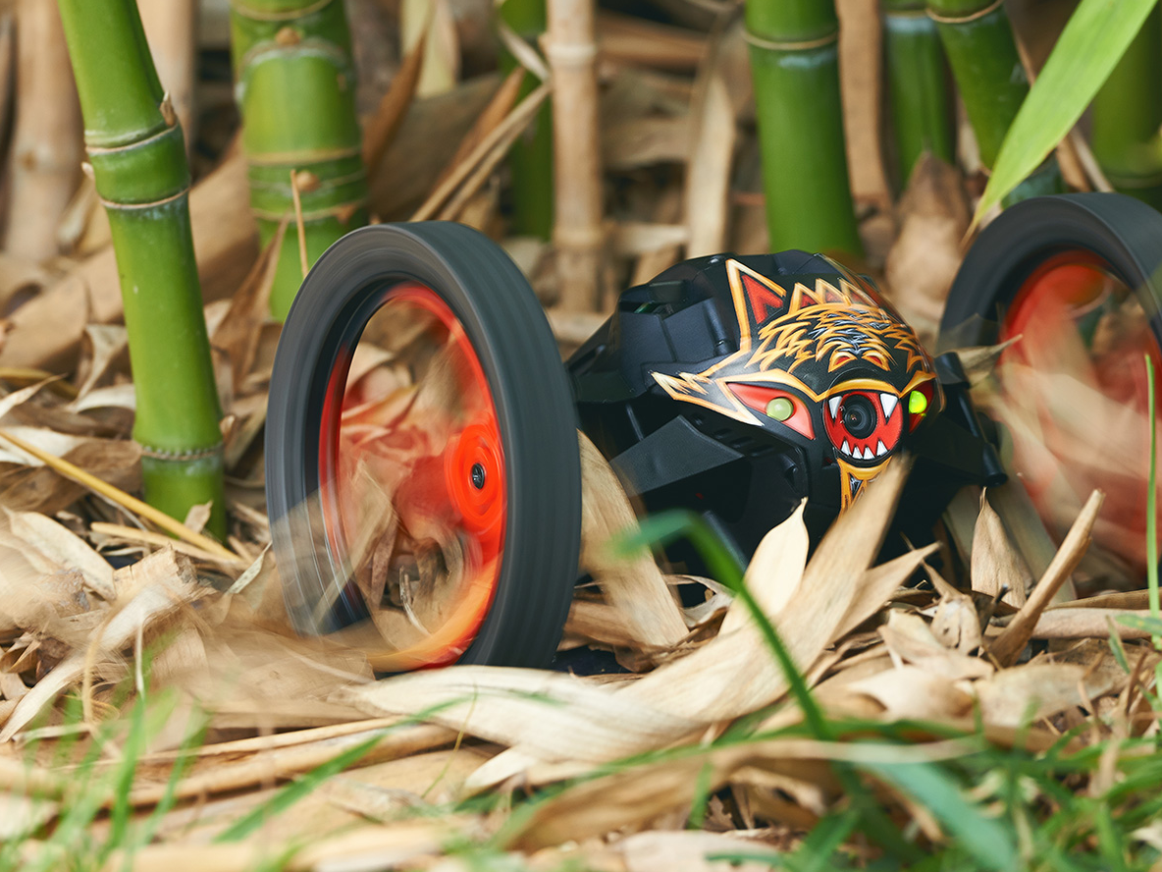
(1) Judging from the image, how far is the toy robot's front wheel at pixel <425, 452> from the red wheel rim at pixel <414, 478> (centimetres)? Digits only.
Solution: 0.7
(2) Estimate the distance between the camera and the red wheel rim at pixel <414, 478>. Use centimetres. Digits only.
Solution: 57.4
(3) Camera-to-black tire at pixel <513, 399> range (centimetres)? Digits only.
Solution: 49.3
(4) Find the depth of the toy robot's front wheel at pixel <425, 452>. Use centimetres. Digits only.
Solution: 57.4
